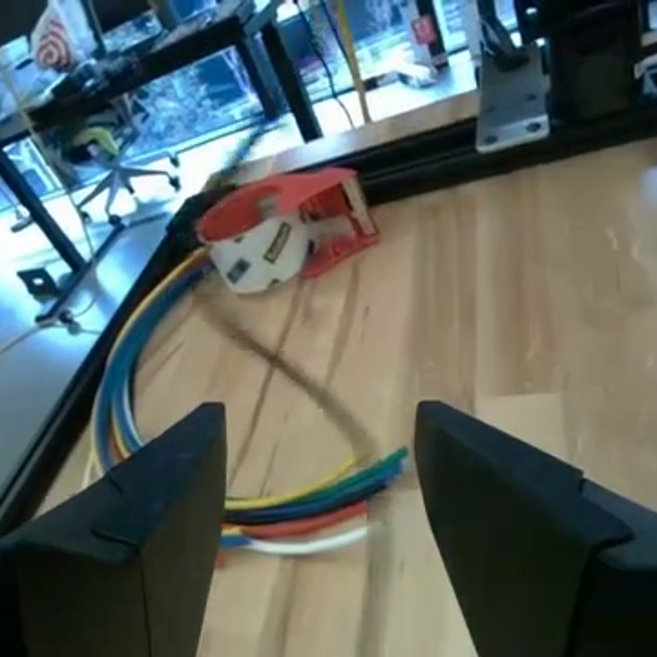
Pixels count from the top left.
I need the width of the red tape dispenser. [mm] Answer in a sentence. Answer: The width of the red tape dispenser is 84 mm.
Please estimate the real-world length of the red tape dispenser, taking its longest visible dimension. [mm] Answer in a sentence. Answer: Tip to tip, the red tape dispenser measures about 121 mm.
